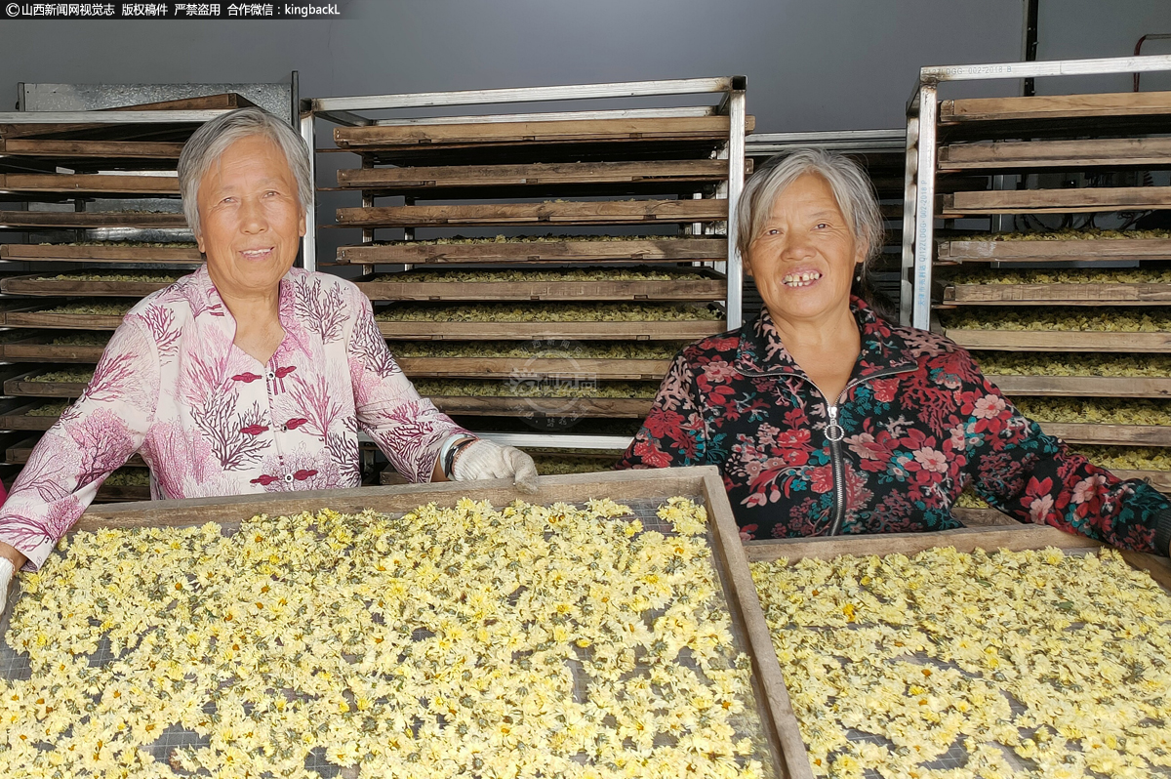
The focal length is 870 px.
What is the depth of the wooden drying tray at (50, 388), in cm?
384.2
